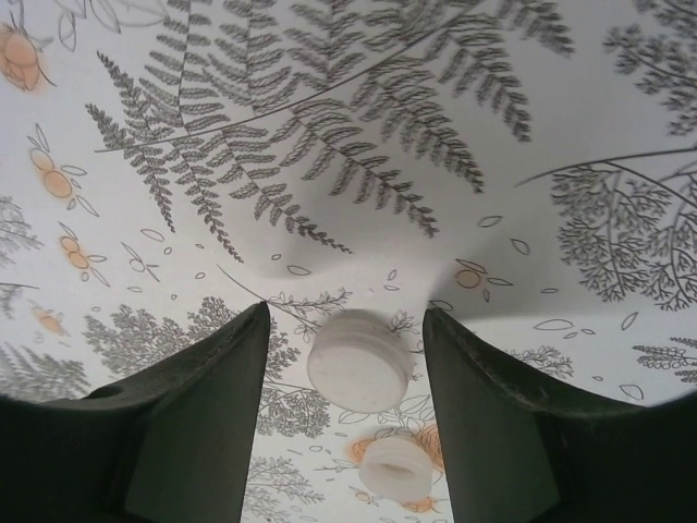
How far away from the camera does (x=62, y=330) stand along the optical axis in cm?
22.1

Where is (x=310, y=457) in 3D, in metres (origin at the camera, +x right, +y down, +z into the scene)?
(-0.021, 0.104, 0.224)

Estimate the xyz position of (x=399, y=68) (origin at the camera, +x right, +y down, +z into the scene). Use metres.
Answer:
(0.012, -0.048, 0.108)

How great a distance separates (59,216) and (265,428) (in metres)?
0.137

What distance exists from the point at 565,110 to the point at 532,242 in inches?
1.49

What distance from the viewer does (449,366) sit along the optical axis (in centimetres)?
10.9

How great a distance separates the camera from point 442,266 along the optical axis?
13.7 centimetres

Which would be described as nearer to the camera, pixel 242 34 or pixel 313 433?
pixel 242 34

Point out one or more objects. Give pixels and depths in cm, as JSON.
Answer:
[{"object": "white bottle cap", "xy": [359, 360], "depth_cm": 16.3}]

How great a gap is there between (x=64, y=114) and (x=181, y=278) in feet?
0.229

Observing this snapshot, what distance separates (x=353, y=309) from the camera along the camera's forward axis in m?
0.158

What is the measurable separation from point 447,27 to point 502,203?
4.8 centimetres

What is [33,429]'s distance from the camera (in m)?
0.043

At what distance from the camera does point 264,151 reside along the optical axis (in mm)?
131

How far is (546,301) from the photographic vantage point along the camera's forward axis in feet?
0.439

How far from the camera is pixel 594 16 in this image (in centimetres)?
9.2

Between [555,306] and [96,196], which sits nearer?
[555,306]

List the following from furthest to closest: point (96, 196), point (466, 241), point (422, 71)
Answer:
1. point (96, 196)
2. point (466, 241)
3. point (422, 71)
